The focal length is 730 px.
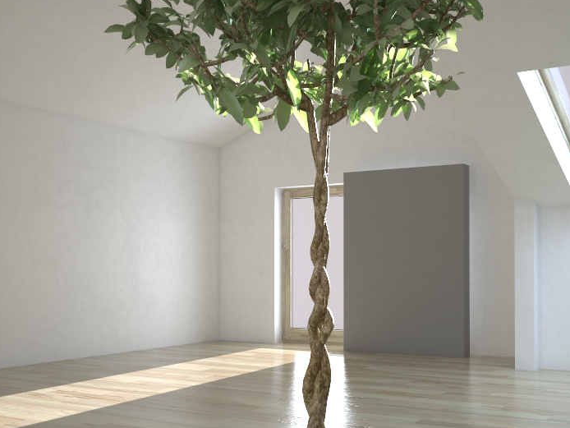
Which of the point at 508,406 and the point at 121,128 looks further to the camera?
the point at 121,128

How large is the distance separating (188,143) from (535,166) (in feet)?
17.1

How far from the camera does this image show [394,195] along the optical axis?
880 centimetres

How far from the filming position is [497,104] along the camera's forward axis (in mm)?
5798

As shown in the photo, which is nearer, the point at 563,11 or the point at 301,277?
the point at 563,11

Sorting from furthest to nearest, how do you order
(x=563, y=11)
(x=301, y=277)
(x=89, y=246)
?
(x=301, y=277) > (x=89, y=246) > (x=563, y=11)

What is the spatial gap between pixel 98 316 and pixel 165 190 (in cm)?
195

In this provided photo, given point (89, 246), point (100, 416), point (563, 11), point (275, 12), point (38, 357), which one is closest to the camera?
point (275, 12)

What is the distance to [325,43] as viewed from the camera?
4.81ft

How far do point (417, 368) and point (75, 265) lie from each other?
408cm

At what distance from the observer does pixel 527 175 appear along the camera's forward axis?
6.72 metres

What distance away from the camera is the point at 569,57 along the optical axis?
506 centimetres

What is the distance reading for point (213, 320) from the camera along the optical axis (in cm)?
1053

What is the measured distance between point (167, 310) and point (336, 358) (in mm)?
2665

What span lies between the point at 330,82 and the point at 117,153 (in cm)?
806

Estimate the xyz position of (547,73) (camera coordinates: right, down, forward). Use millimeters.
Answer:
(2147, -1154, 5869)

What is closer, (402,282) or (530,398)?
(530,398)

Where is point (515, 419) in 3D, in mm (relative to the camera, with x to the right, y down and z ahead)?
(1551, 1385, 4727)

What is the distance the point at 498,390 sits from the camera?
588 cm

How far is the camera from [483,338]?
329 inches

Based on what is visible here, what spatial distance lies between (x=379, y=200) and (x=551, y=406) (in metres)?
4.16

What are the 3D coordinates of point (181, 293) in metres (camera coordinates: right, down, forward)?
(-1.39, 1.08, 10.03)

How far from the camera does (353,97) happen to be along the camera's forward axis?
4.67 feet
